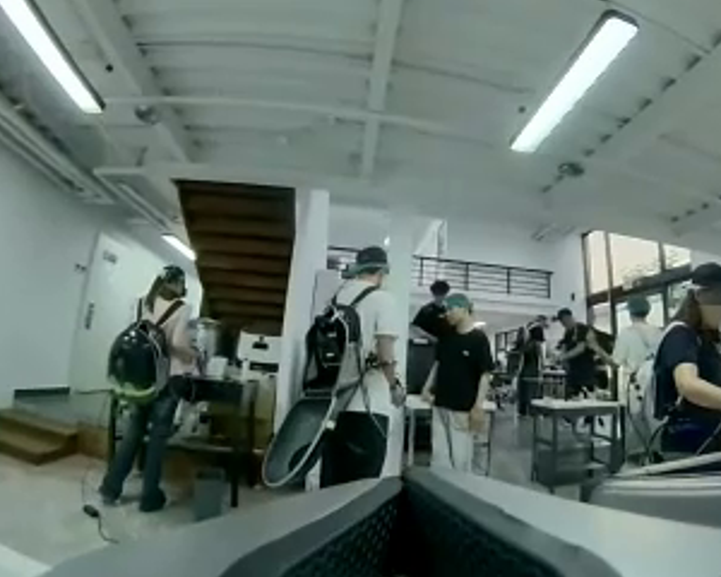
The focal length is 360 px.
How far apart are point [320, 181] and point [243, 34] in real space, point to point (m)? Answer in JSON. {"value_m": 1.47}
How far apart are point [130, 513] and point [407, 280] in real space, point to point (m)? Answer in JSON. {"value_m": 2.66}
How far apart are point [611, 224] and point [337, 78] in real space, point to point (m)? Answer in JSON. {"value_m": 3.25}
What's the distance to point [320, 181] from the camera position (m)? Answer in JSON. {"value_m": 3.26}
